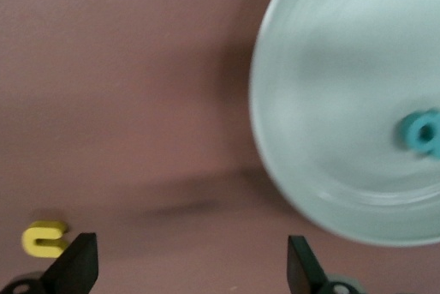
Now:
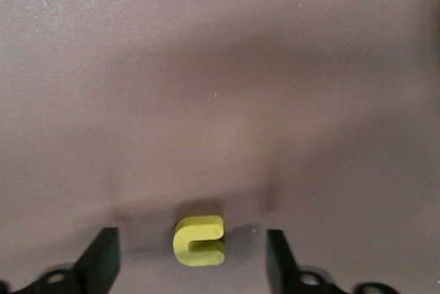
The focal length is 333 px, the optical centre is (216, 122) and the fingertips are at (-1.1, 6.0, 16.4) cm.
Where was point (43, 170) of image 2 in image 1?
out of view
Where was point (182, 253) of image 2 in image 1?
[29, 246]
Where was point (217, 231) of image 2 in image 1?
[56, 233]
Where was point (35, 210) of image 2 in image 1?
out of view
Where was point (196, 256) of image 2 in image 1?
[39, 249]
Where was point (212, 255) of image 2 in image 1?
[53, 250]
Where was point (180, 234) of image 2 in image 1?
[28, 232]
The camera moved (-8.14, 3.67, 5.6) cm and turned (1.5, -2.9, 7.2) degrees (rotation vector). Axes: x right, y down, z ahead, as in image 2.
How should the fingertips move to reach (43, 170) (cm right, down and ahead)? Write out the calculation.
In image 1: out of view, so can't triangulate
Depth ~ 15.1 cm
Right of the camera ~ -8.0 cm
Down from the camera ~ 2.2 cm
Offset = (right, down, depth) - fingertips = (-8.0, 2.2, 15.1) - (-1.1, 6.0, 16.4) = (-6.9, -3.8, -1.3) cm
Would the fingertips close on that exact spot? no
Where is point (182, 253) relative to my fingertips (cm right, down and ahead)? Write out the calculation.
In image 1: (29, 246)
Lens distortion: small
Without the rotation = (29, 246) rotated by (-1.5, 2.9, -7.2) degrees = (66, 274)
Disparity in x = 66 - 182 = -116 px
Pixels from centre = 66 - 216 = -150 px
Depth = (focal length * move right - pixels from centre * move ahead) / disparity = (333 * (-8.14) - (-150) * 5.6) / (-116) = (-2710.62 - (-840)) / (-116) = -1870.62 / (-116) = 16.1 cm
Right of the camera = (x - centre x) * depth / focal length = (182 - 216) * 16.1 / 333 = -1.6 cm
Down from the camera = (y - centre y) * depth / focal length = (253 - 122) * 16.1 / 333 = 6.3 cm
Offset = (right, down, depth) - fingertips = (-1.6, 6.3, 16.1) - (-1.1, 6.0, 16.4) = (-0.5, 0.3, -0.3) cm
Would the fingertips close on that exact spot? yes
